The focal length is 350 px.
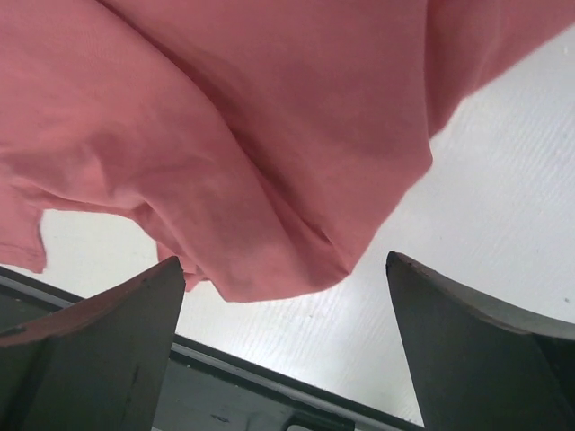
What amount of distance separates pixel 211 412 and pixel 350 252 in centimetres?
26.1

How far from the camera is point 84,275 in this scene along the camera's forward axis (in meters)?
0.326

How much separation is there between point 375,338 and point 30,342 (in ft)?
0.882

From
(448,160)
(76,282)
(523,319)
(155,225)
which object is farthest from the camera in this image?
(76,282)

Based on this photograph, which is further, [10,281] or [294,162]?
[10,281]

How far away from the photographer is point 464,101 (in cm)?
19.8

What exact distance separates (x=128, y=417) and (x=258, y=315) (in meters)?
0.212

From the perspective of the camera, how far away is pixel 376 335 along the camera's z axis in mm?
290

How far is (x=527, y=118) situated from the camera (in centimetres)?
19.6

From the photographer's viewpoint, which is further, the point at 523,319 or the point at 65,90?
the point at 65,90

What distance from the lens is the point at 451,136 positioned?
8.18 inches

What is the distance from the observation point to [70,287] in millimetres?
338

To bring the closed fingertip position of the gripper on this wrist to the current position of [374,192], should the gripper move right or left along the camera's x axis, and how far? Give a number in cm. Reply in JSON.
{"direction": "right", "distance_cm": 5.7}

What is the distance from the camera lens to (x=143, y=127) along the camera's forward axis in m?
0.241

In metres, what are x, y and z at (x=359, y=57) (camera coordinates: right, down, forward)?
(0.040, -0.092, 0.196)

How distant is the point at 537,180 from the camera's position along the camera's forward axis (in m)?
0.210

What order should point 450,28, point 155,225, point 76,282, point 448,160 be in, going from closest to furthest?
1. point 450,28
2. point 448,160
3. point 155,225
4. point 76,282

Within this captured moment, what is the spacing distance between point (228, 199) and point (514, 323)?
185 mm

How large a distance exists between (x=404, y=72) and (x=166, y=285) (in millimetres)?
167

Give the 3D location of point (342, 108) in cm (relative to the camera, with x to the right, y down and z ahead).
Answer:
(3.3, -6.7, 21.0)

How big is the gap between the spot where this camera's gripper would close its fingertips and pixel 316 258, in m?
0.108

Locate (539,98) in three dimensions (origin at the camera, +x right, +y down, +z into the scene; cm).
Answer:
(13.8, -6.7, 19.0)

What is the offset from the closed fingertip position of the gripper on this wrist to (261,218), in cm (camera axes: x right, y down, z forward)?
(-1.6, -1.9, 8.5)

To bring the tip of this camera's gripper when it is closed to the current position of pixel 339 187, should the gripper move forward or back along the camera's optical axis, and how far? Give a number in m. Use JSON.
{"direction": "forward", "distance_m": 0.083}

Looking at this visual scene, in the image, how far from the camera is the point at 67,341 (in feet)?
0.231

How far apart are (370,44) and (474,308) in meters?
0.159

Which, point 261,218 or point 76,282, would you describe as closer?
point 261,218
